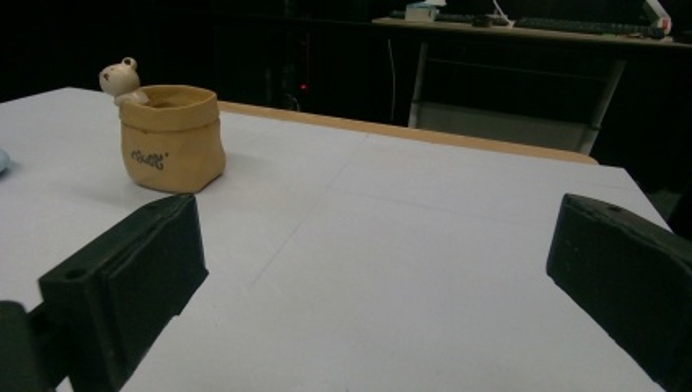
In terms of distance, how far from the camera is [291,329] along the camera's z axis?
19.1 centimetres

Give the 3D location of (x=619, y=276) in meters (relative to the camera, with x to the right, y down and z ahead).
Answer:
(0.054, 0.016, 0.070)

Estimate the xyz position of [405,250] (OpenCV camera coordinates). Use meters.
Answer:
(0.043, 0.039, 0.252)

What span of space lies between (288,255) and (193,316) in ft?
0.230

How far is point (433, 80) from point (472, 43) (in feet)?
2.273

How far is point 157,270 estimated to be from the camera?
0.230 feet

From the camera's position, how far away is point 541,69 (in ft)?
5.053

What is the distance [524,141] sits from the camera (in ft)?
5.372

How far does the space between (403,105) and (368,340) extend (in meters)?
1.642

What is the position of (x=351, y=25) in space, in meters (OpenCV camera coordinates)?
(0.020, -0.520, 1.079)

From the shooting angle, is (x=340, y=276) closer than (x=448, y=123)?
Yes

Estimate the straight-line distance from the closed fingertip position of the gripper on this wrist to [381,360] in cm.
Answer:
10.0

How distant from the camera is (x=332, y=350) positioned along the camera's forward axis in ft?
0.593

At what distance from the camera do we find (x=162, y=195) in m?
0.303

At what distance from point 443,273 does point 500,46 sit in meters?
0.986

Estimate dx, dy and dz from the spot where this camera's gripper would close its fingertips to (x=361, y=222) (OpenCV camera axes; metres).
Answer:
(0.004, 0.015, 0.168)

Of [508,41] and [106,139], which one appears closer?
[106,139]

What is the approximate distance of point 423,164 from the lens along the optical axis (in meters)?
0.379

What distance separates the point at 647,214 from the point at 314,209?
0.940ft

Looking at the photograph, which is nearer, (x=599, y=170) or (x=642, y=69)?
(x=599, y=170)

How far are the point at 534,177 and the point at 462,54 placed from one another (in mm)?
1456

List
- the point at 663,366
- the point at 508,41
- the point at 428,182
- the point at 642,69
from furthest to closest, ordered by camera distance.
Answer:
1. the point at 642,69
2. the point at 508,41
3. the point at 428,182
4. the point at 663,366

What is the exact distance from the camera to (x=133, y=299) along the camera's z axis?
6.2cm

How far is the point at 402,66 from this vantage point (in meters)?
1.645

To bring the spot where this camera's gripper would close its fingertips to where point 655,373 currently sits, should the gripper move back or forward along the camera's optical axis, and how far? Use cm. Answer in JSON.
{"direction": "back", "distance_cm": 4.8}

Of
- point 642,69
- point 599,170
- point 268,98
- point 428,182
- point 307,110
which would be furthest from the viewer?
point 307,110

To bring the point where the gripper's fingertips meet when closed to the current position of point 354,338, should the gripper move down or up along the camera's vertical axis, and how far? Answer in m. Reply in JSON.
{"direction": "down", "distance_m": 0.069}
